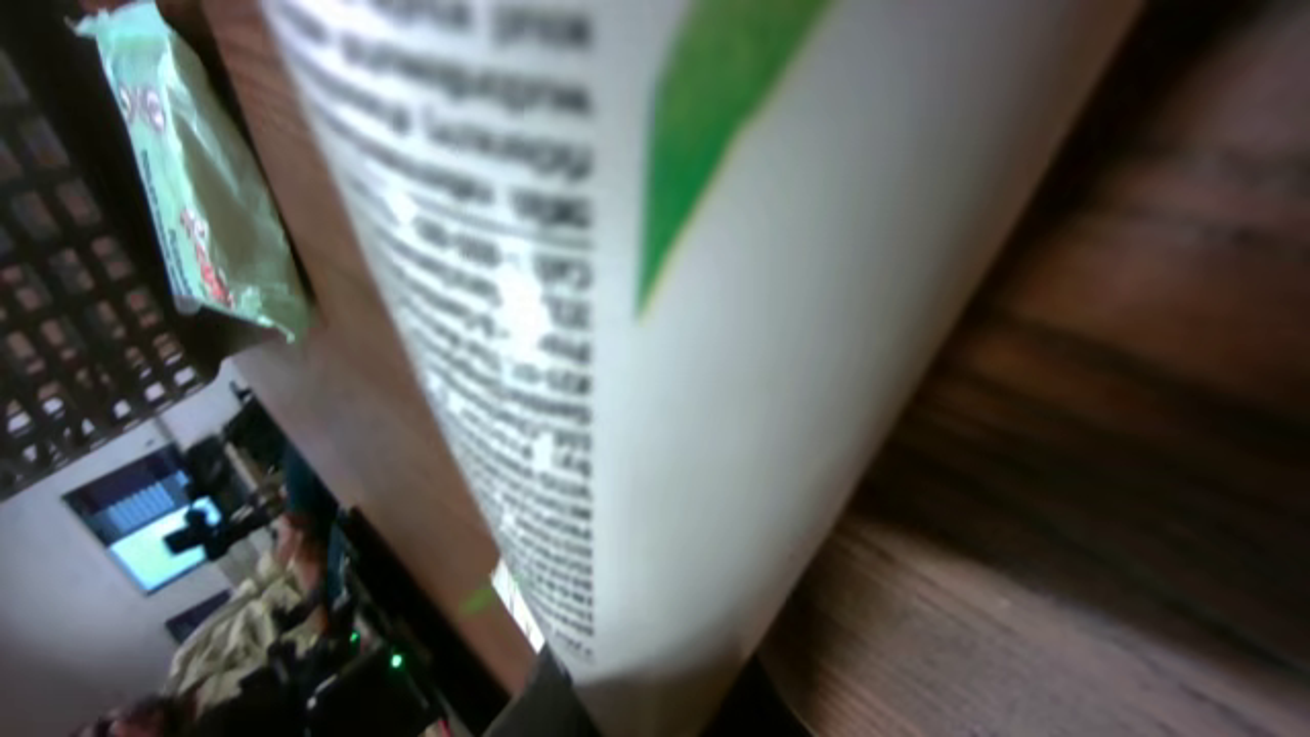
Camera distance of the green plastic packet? It's about 24.4 centimetres away.
